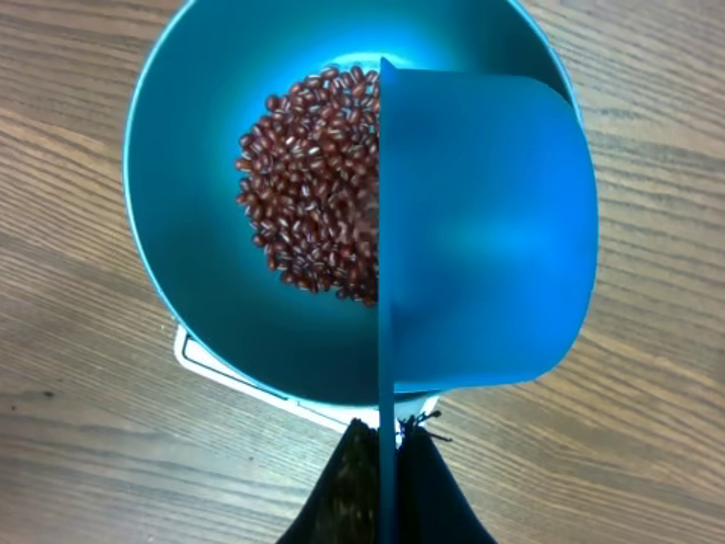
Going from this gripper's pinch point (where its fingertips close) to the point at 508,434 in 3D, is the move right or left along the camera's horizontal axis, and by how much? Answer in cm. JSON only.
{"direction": "right", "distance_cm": 8.2}

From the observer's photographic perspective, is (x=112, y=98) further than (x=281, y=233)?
Yes

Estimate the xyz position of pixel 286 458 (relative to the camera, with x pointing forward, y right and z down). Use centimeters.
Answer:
(31.7, -4.8, 11.9)

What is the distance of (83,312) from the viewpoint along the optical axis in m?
0.32

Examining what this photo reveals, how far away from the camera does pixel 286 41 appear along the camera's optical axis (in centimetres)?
20.9

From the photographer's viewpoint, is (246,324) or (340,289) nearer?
(246,324)

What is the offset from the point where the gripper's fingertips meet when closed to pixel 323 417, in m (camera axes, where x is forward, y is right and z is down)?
(0.196, -0.029, 0.051)

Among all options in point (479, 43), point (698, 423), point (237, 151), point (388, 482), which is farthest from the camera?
point (698, 423)

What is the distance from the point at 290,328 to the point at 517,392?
0.15 m

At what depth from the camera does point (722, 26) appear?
234mm

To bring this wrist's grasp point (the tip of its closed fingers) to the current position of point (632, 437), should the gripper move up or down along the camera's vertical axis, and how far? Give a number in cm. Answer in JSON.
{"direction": "down", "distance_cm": 6.6}

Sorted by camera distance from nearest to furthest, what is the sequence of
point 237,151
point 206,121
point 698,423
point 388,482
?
point 388,482, point 206,121, point 237,151, point 698,423

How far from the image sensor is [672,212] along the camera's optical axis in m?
0.25

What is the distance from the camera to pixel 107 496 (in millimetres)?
342

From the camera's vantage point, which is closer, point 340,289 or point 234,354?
point 234,354

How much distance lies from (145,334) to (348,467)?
0.899 ft

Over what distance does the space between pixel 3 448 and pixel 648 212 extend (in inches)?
17.11

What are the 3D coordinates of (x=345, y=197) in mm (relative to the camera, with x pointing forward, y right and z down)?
(228, -8, -35)

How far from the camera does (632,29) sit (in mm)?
240

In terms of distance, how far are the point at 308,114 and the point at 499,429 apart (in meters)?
0.21

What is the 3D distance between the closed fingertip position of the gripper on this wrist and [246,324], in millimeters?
134

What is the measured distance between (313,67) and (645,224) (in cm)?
19.3

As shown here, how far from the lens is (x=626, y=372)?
10.86 inches

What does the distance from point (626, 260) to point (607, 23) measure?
0.13m

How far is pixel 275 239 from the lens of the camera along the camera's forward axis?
0.782 ft

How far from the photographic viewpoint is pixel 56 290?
31.5 centimetres

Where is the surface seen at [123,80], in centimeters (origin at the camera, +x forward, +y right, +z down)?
(28.3, -13.4, -10.7)
